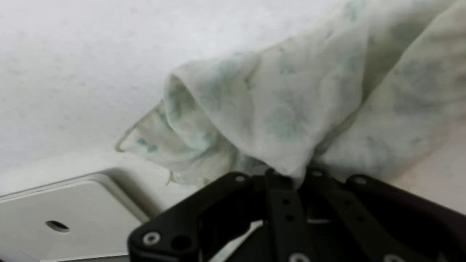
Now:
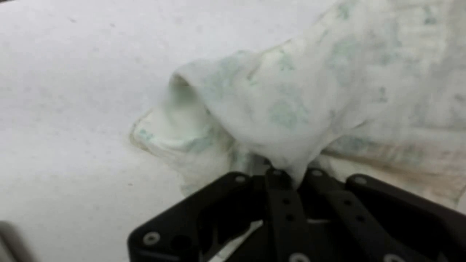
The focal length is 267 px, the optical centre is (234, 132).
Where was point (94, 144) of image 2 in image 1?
[207, 53]
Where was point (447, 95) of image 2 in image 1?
out of view
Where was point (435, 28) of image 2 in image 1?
out of view
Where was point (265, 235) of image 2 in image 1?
on the gripper
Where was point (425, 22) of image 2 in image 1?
out of view
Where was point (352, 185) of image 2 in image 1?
on the gripper
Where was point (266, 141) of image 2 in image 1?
moved
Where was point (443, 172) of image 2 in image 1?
out of view
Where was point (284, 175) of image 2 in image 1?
on the gripper
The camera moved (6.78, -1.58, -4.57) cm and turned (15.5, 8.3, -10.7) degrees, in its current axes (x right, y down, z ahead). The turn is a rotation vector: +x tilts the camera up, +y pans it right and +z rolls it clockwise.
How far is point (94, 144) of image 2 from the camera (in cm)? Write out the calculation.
Match in image 1: (207, 53)
Lens distortion: small
Corrected for the turn = (207, 53) rotated by (-15.5, -8.3, 10.7) degrees = (177, 119)
Parallax in x = 177 − 94 = 83 px
Pixels from centre = 177 − 234 = -57 px
Depth = (focal length × move right − pixels from centre × move ahead) ÷ parallax = (267 × 6.78 − (-57) × (-4.57)) ÷ 83 = (1810.26 − 260.49) ÷ 83 = 1549.77 ÷ 83 = 18.7 cm
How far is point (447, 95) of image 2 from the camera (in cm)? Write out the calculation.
Match in image 1: out of view, so can't triangulate
Depth ≈ 14.8 cm
